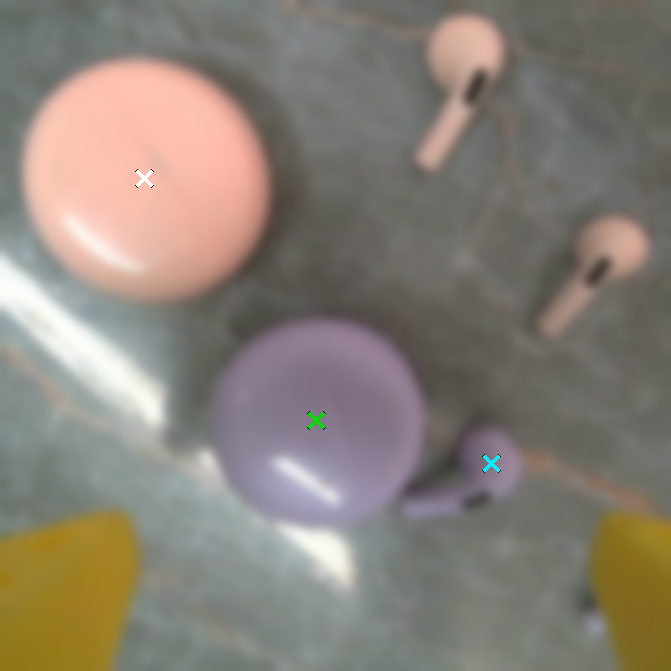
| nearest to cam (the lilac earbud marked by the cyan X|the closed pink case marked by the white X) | The closed pink case |
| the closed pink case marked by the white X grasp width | 0.049 m |
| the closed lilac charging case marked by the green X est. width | 0.049 m |
